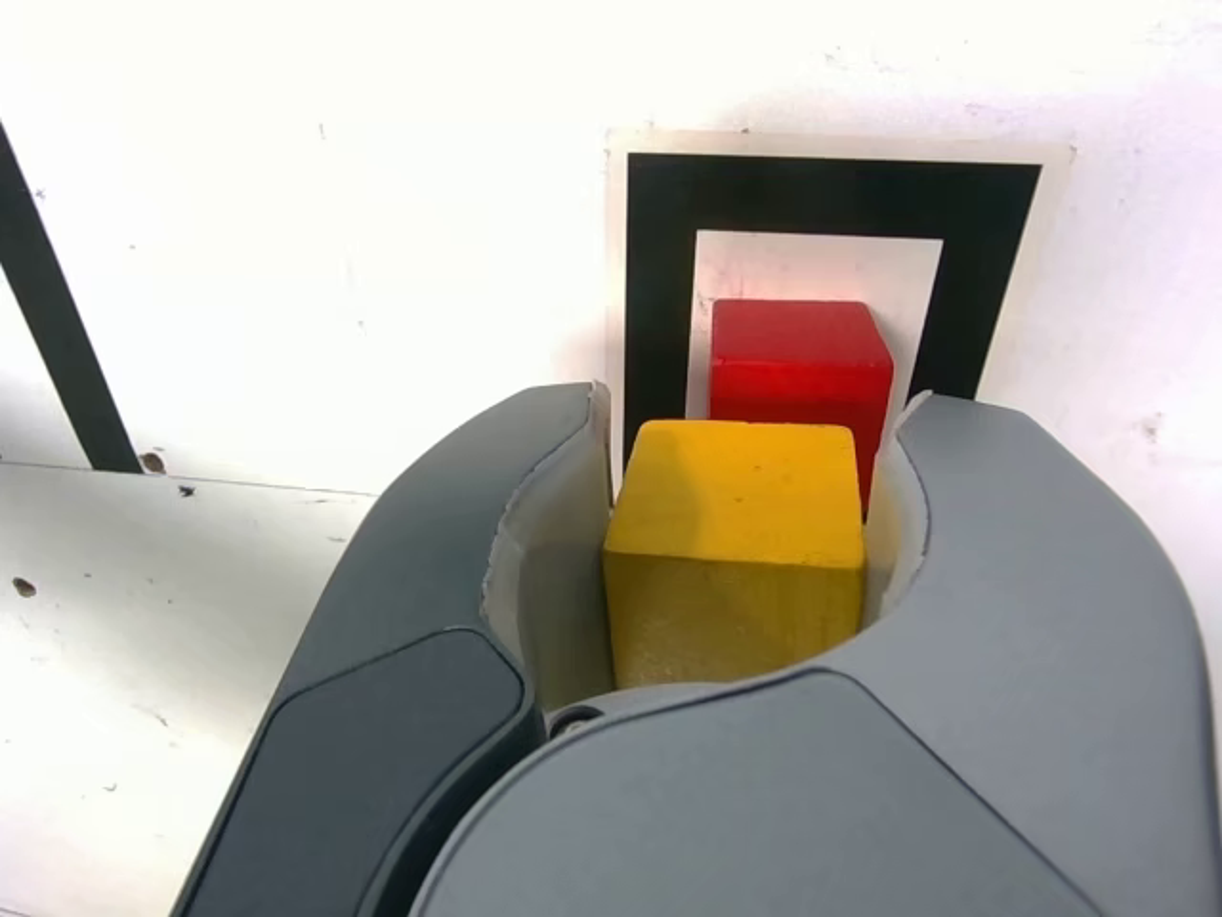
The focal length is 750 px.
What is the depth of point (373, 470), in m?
0.246
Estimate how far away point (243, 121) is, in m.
0.192
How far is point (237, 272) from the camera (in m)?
0.215
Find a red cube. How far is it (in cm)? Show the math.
Pixel: (791, 362)
Edge pixels: (710, 398), (887, 407)
Span in the image = √((887 - 710)² + (407 - 398)²) = 177 px
True span ≈ 3.9 cm
Depth = focal length · true span / span in the image = 750 · 3.9 / 177 = 16.5 cm
